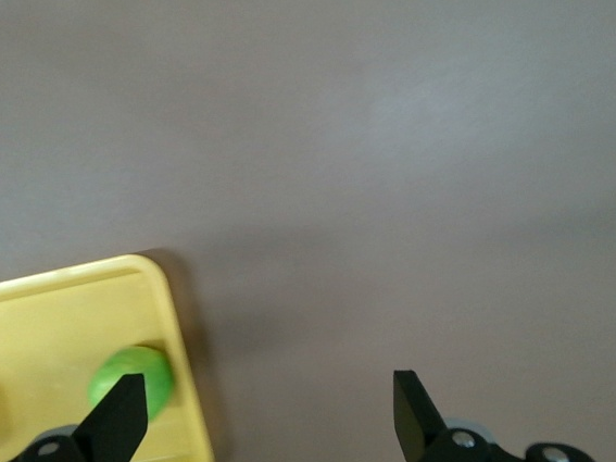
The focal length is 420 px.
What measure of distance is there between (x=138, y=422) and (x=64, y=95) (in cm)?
40.2

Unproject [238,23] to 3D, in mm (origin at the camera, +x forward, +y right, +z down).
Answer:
(411, -69, -206)

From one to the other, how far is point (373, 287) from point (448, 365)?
4.58 inches

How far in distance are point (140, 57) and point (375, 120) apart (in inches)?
9.67

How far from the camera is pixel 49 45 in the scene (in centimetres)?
42.0

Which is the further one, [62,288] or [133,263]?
[62,288]

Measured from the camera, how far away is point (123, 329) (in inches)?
17.71

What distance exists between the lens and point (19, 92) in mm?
426

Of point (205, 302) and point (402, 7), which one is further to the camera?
point (205, 302)

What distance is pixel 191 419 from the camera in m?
0.434

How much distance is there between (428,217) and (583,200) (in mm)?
153

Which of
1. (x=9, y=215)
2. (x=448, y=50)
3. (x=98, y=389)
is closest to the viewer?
(x=98, y=389)

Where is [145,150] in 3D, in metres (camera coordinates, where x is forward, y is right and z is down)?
(0.430, -0.169, -0.083)

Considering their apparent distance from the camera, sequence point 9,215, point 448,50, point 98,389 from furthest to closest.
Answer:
point 9,215
point 448,50
point 98,389

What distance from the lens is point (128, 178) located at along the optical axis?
1.425ft

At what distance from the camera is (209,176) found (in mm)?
431

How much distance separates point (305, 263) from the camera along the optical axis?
439 mm

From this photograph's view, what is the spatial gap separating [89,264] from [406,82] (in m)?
0.365

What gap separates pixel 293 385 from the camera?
1.498ft

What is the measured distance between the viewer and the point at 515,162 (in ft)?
1.370

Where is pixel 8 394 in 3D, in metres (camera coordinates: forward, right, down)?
(0.464, -0.339, 0.184)

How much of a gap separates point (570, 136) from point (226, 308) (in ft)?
1.272

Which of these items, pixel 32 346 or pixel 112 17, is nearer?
pixel 112 17
